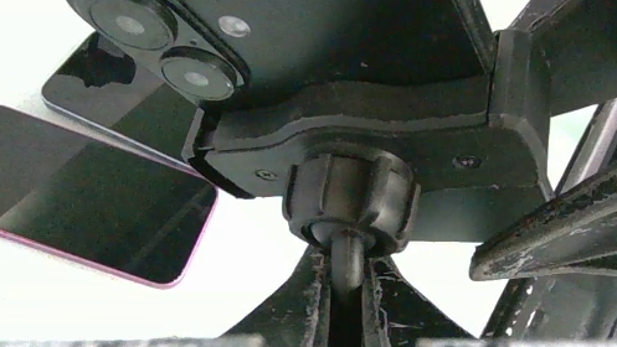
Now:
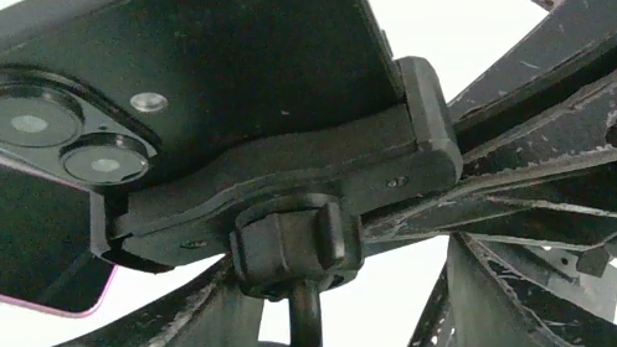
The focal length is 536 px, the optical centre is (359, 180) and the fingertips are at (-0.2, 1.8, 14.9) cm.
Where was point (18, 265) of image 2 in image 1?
[110, 235]
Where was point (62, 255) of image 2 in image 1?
[150, 224]
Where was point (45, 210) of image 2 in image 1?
[135, 184]
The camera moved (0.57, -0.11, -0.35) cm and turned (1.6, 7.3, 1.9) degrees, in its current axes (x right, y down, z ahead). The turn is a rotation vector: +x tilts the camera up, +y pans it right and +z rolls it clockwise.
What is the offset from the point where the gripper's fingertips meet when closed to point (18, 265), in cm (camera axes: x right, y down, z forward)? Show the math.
Same point in image 1: (110, 235)
Lens distortion: small
Without the rotation = (110, 235) rotated by (-1.6, -7.3, -1.9) degrees = (23, 265)
Shift in x = 23 - 18 = 5 px, too small to triangulate
Depth by eye ≈ 27.2 cm
Right of the camera ≈ -17.5 cm
Down from the camera ≈ 4.4 cm
Offset = (right, down, depth) - fingertips = (-17.5, 4.4, 27.2) - (-0.2, 1.8, 14.9) = (-17.3, 2.6, 12.3) cm
Is that point where the fingertips would close? no
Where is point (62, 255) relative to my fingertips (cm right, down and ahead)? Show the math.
Same point in image 1: (150, 224)
Lens distortion: small
Without the rotation = (150, 224) rotated by (-1.6, -7.3, -1.9) degrees = (68, 251)
Shift in x = 68 - 62 = 6 px, too small to triangulate
Depth by eye ≈ 28.3 cm
Right of the camera = (x - centre x) · depth / focal length = (62 - 359) · 28.3 / 536 = -15.7 cm
Down from the camera = (y - centre y) · depth / focal length = (255 - 180) · 28.3 / 536 = 4.0 cm
Offset = (right, down, depth) - fingertips = (-15.7, 4.0, 28.3) - (-0.2, 1.8, 14.9) = (-15.5, 2.2, 13.4) cm
Is that point where the fingertips would close? no
